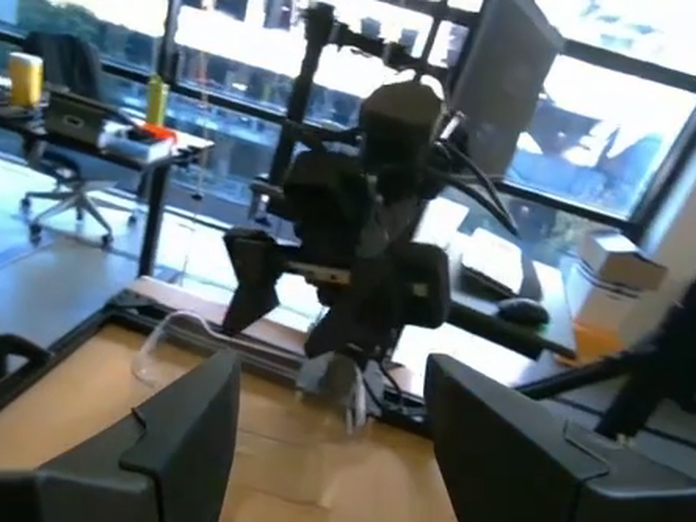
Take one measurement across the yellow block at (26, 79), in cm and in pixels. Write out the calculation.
True size ≈ 20.6 cm
Edge pixels: (26, 54), (26, 105)
Size in the image = 105 - 54 = 51 px
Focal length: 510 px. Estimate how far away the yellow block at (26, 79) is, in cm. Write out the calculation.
Depth = focal length × true size / size in the image = 510 × 20.6 / 51 = 206.0 cm
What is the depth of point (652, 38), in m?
2.85
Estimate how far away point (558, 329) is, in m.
1.07
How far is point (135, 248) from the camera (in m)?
3.12
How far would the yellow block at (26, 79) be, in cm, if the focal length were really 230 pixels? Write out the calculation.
Depth = focal length × true size / size in the image = 230 × 20.6 / 51 = 92.9 cm
